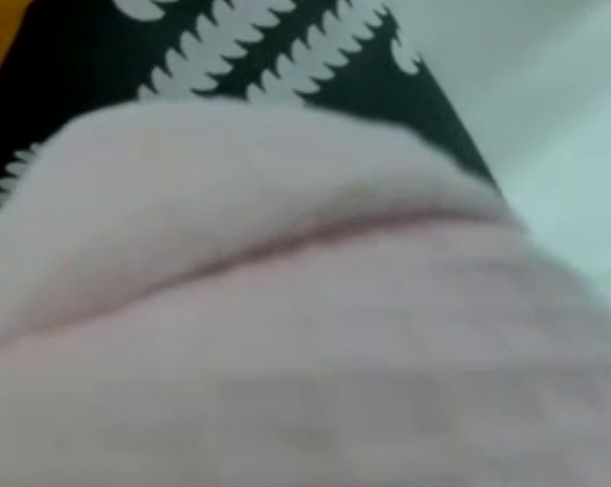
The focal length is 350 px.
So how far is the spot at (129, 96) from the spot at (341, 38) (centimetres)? Looks like 19.0 centimetres.
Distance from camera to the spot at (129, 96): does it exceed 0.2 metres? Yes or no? yes
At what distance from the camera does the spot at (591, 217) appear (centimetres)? About 63.5 centimetres.
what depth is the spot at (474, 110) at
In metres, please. About 0.438 metres from the camera.
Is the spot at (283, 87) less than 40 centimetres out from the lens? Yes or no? yes
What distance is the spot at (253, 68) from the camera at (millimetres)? It's roughly 302 millimetres from the lens.
